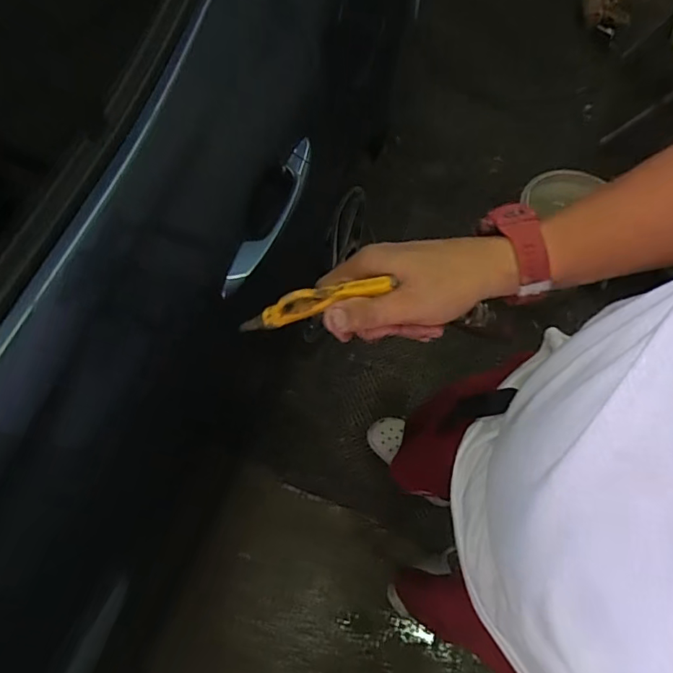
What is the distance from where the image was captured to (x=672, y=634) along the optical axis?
0.250 metres

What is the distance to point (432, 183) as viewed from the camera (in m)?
1.742

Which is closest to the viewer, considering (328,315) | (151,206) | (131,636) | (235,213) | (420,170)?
(328,315)

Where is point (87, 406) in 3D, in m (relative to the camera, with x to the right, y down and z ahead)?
(-0.611, 0.171, 1.245)

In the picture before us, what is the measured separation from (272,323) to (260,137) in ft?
5.170

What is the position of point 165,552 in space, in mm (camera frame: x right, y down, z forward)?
(-423, 531, 1250)

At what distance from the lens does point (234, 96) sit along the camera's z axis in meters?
1.687

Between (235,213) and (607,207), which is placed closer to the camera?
(607,207)

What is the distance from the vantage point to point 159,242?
1.388m

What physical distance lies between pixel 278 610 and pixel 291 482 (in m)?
0.302

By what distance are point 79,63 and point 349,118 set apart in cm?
113.7

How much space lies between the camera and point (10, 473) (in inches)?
45.87

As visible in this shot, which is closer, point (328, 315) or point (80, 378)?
point (328, 315)

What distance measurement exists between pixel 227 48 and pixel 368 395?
1.164 metres

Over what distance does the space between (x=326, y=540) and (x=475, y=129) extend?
1.456 meters

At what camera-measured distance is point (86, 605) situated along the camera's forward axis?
3.900 ft

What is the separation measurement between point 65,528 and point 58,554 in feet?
0.191

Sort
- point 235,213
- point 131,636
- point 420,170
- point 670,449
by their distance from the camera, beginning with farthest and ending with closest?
1. point 420,170
2. point 235,213
3. point 131,636
4. point 670,449

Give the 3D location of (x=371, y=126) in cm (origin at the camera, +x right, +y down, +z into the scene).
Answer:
(12.2, -73.1, 176.8)

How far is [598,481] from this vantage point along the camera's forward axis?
29.5 centimetres

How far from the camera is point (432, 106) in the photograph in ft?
5.979

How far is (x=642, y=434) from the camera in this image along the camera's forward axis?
0.902 feet

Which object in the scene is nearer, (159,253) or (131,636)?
(131,636)
